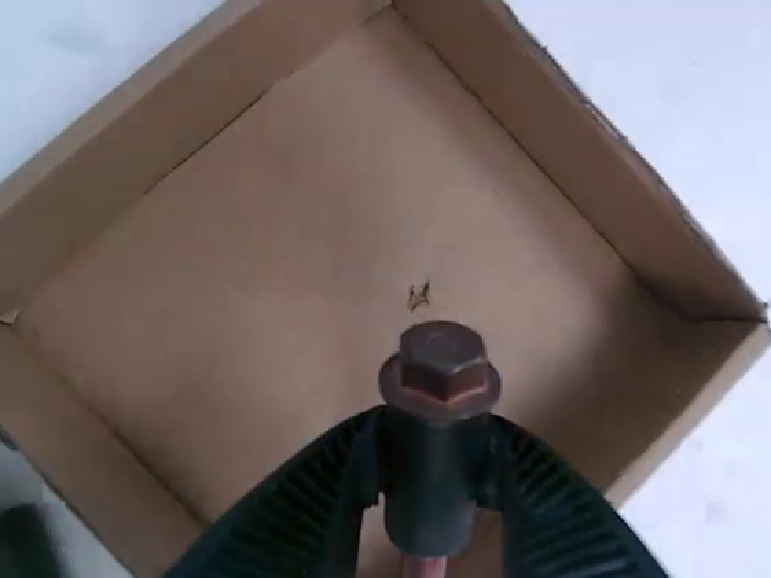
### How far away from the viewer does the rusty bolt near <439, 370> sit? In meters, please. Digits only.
0.099

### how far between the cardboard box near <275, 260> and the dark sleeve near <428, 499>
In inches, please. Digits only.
4.4

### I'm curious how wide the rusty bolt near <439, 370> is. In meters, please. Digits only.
0.019

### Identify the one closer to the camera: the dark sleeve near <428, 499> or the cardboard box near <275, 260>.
dark sleeve

